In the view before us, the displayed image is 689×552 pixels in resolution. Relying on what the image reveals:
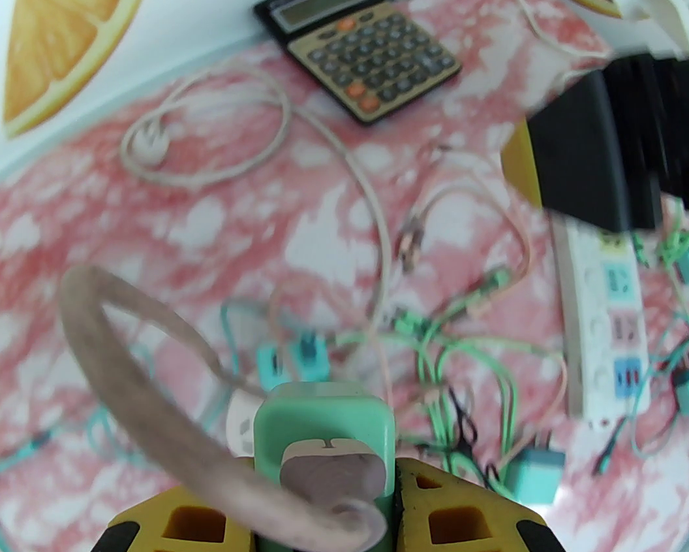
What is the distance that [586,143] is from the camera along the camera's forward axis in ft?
0.416

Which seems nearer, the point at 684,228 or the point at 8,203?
the point at 8,203

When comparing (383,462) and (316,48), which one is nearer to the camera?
(383,462)

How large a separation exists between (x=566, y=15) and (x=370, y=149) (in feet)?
1.371

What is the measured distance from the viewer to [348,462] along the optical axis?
0.211 ft

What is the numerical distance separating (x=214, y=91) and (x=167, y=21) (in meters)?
0.096

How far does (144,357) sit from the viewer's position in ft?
1.021

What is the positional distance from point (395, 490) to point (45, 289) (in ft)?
1.203

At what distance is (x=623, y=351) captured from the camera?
11.99 inches

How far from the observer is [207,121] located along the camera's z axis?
38.3cm

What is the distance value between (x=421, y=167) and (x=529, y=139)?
0.237 m

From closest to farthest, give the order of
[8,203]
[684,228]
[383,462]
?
[383,462] < [8,203] < [684,228]

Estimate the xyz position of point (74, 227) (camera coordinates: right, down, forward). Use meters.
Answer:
(-0.243, -0.043, 0.340)

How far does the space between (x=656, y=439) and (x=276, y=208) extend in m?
0.415

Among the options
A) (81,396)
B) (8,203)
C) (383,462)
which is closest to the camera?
(383,462)

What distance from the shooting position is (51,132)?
0.386m

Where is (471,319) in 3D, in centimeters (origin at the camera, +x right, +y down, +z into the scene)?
(10.0, 3.4, 33.7)

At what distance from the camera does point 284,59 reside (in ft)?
1.356

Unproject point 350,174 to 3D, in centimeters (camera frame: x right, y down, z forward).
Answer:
(0.5, -8.6, 37.2)

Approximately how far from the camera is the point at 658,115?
10.8 cm

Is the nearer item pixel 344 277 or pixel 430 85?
pixel 344 277

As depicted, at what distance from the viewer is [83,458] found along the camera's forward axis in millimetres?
279

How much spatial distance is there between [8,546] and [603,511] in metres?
0.531
